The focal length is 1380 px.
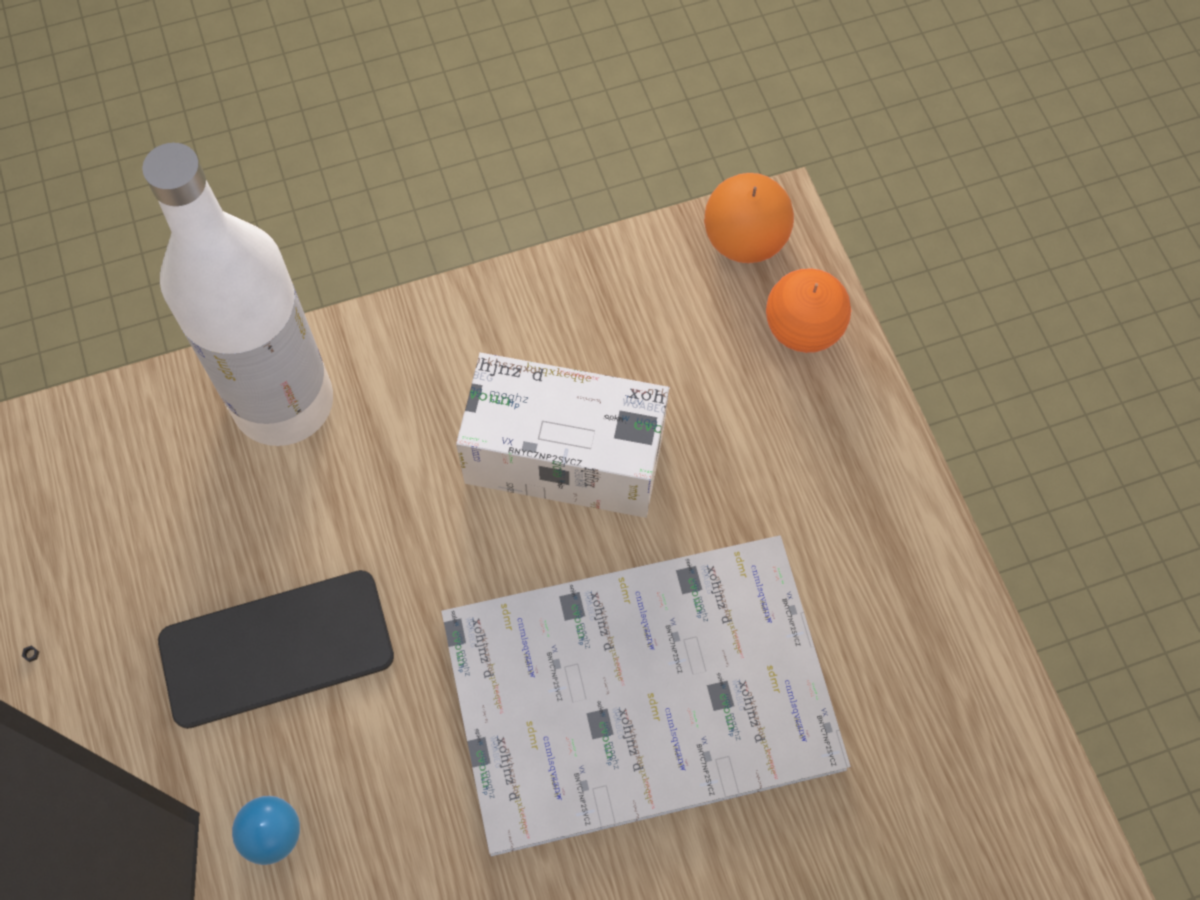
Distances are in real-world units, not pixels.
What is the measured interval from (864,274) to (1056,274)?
0.27 m

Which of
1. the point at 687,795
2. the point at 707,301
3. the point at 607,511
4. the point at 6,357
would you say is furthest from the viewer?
the point at 6,357

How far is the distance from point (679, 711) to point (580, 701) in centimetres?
6.7

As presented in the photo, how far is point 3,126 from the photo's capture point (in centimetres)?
200.1

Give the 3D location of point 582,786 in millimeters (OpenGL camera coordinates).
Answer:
(-11, -221, -907)

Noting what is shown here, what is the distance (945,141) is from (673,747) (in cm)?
134.5

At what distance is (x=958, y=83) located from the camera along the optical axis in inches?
80.62

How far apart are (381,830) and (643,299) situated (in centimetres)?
43.6

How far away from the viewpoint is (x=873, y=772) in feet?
3.04

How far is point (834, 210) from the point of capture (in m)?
1.96

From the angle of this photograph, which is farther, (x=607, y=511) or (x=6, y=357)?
(x=6, y=357)

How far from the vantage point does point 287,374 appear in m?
0.93

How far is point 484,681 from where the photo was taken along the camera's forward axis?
934mm

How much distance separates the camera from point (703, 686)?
934 millimetres

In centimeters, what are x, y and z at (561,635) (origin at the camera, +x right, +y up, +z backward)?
(-2.6, -12.7, -94.7)

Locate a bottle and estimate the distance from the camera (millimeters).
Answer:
(237, 307), 838 millimeters

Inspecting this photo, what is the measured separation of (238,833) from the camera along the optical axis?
0.87 metres

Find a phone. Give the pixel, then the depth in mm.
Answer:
[274,649], 948 mm

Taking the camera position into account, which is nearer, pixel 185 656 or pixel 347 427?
pixel 185 656
